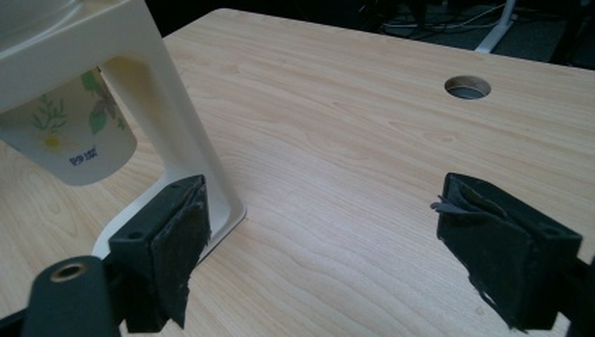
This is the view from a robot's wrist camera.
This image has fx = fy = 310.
[request] 30 cm: is the bottom cup seen at (72,134) farther than that from the camera? (yes/no)
[reply] No.
[request] Could you check which is nearer to the camera, point (49,225) or point (507,280)?
[reply] Point (507,280) is in front.
[request] How far is point (275,106) from me, looking through this camera?
[reply] 39.1 cm, roughly.
[request] Is the gap between the camera and point (379,106) smaller than 20 cm? (yes/no)
[reply] No.
[request] Tell me the distance between the camera and point (407,296).
[reply] Somewhere near 21.3 cm.
